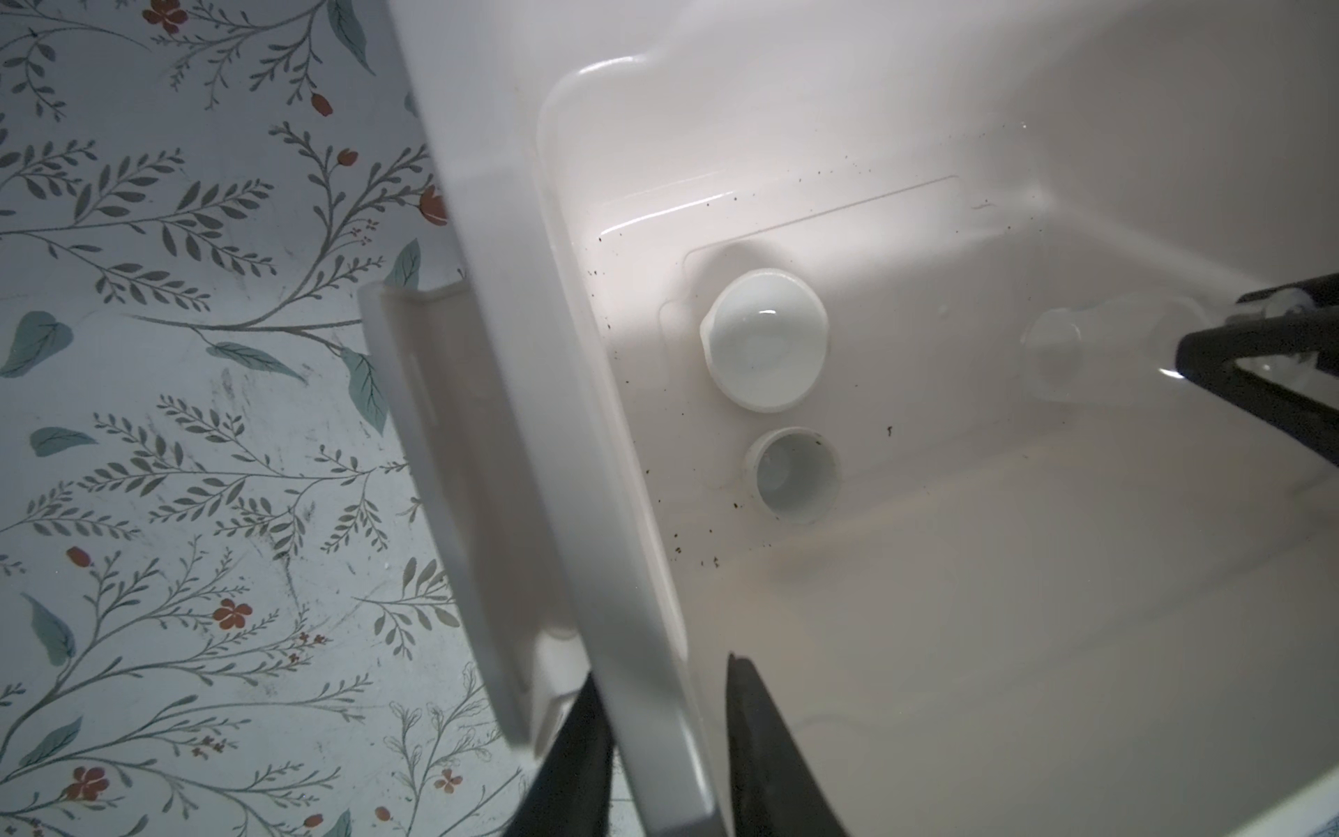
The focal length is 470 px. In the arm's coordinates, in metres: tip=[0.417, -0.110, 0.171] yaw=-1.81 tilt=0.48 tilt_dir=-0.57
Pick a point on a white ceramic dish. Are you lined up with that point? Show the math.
White ceramic dish: pixel (764, 323)
Spot straight below the gripper: (666, 690)
Error right in the image ≈ 0.074 m
Error up in the image ≈ 0.093 m
Image right, in the arm's axes = (cos(yaw), sin(yaw)) = (cos(-1.81), sin(-1.81)) = (-0.237, -0.972)
Image up, in the arm's axes = (-sin(yaw), cos(yaw)) = (0.972, -0.237)
Move = error right × image right + error up × image up = 0.074 × (-0.237, -0.972) + 0.093 × (0.972, -0.237) = (0.073, -0.094) m
New position = tip + move = (0.417, -0.110) + (0.073, -0.094) = (0.490, -0.204) m
Length of the move = √(0.073² + (-0.094)²) = 0.119 m
Lined up (within 0.02 m)? 0.119 ≥ 0.02, so no
